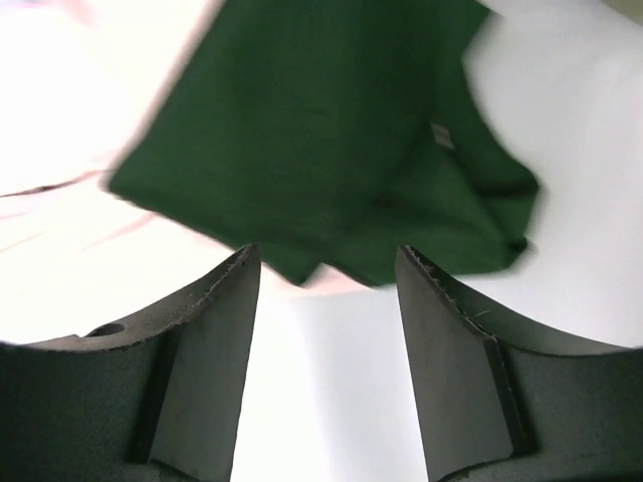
- From where this photo was taken, how far away is the spot at pixel (229,40) in cm?
= 25.0
- Which one is closer up, the spot at pixel (622,121) or the spot at pixel (198,54)?
= spot at pixel (622,121)
- What's the z-distance of the spot at pixel (129,184) from the camera in cm?
= 29.7
- Give the depth of the spot at pixel (117,174) relative to the camera. In cm, please.
= 29.9
- What depth does the camera see the spot at pixel (252,237) at in cm?
= 28.2
- Can you tell how far the spot at pixel (532,234) is from the camera in cm?
= 24.4
- If you measured straight from the spot at pixel (532,234) to the spot at pixel (622,121) with a ruler, what would you get in cm?
= 8.0
